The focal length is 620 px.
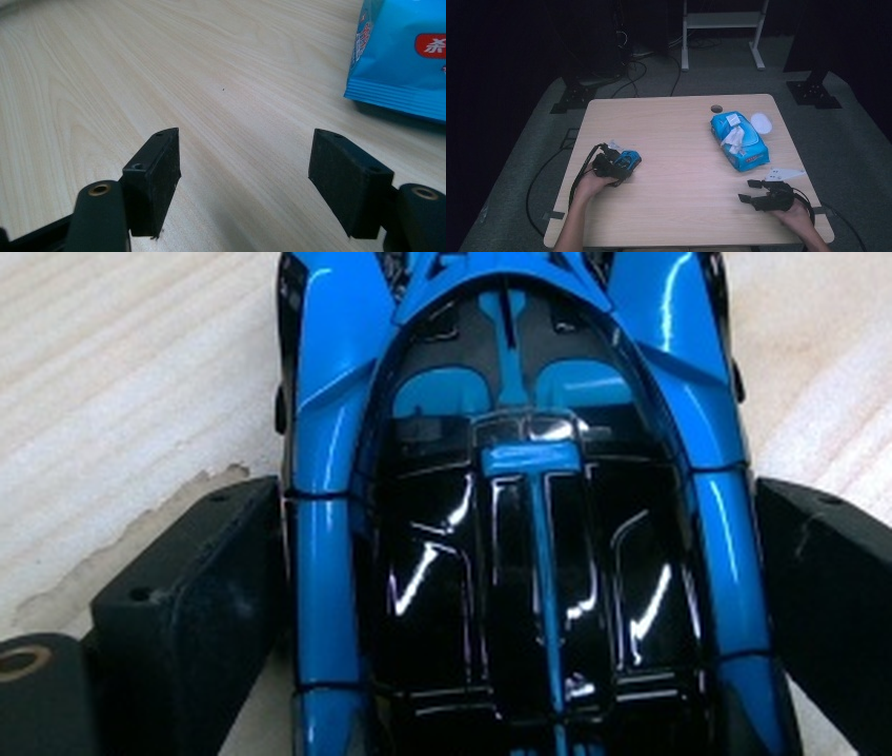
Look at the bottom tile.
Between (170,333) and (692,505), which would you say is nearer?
(692,505)

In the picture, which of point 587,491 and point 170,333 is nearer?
point 587,491

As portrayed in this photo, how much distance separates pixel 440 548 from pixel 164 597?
3.0cm

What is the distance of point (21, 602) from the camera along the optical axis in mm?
110

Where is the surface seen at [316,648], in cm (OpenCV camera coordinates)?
(-1.5, 1.7, 7.6)

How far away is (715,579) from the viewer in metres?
0.075

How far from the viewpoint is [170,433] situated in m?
0.115

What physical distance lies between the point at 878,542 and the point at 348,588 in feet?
0.200

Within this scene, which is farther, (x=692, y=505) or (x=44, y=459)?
(x=44, y=459)

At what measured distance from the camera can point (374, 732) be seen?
0.243ft

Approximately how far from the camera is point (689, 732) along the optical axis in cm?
7.2

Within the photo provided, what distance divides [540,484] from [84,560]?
8.4cm

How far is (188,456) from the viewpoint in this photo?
114mm

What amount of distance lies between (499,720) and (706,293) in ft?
0.198

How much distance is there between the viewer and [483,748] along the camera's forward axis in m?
0.072

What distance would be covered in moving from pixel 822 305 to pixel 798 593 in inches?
2.63

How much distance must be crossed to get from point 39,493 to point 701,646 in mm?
113

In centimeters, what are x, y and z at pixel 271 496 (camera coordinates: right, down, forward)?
(-2.4, -0.1, 8.7)

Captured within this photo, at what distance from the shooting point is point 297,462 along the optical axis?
0.080 meters

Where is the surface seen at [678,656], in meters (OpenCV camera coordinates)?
(0.027, 0.018, 0.073)

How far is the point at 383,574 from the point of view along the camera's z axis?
77 millimetres
